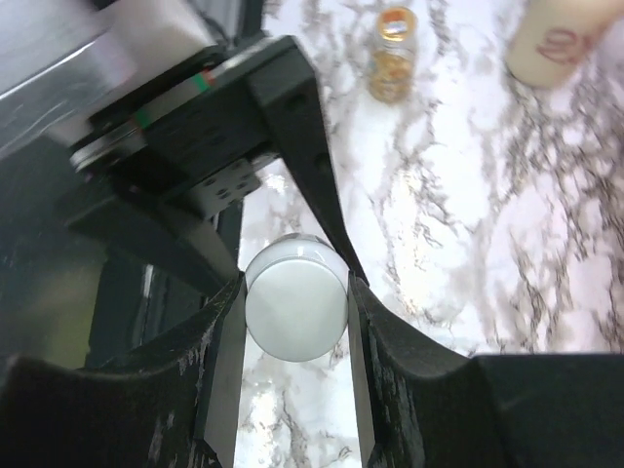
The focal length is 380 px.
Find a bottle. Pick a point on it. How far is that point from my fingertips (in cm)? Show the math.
Where the fingertips would meet: pixel (298, 286), depth ≈ 14.9 cm
Bottle: pixel (393, 54), depth ≈ 38.2 cm
Forward = object depth - fingertip depth = 38.2 - 14.9 = 23.3 cm
Right of the fingertips ≈ 8.5 cm
Down from the fingertips ≈ -20.2 cm
Total distance = √(forward² + right² + down²) = √(23.3² + 8.5² + (-20.2)²) = 32.0 cm
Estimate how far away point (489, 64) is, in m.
0.44
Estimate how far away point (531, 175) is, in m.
0.40
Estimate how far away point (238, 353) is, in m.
0.12
